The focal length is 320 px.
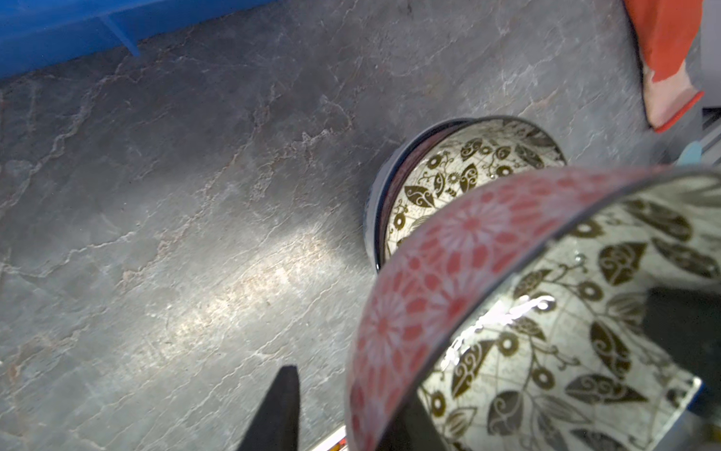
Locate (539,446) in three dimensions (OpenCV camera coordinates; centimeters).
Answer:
(6.3, 7.3, 12.9)

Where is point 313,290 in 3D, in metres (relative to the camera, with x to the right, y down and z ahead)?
(-0.033, 0.042, 0.228)

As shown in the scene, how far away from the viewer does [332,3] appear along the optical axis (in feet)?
0.623

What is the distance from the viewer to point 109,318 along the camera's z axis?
0.576 feet

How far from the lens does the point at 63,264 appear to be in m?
0.160

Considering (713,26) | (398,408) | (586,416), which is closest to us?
(398,408)

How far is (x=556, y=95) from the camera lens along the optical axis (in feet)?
0.954

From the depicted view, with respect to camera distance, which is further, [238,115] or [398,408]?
[238,115]

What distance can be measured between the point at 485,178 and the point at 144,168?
0.676ft

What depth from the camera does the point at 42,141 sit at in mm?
145

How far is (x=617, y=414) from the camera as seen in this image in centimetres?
12.4

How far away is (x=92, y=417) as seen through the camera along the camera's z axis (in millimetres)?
184

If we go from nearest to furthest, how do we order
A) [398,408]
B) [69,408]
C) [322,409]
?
1. [398,408]
2. [69,408]
3. [322,409]

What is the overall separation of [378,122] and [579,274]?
14.3cm

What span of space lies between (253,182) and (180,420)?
0.149 metres

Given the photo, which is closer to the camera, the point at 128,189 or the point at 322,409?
the point at 128,189

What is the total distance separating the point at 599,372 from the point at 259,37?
0.213 meters

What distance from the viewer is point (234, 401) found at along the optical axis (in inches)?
8.70

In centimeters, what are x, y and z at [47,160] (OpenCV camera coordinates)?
(-15.5, -3.0, 14.7)

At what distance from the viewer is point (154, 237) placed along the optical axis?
6.94 inches

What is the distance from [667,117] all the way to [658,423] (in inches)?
14.29

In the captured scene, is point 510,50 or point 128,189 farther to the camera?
point 510,50

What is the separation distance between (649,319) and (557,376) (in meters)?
0.037
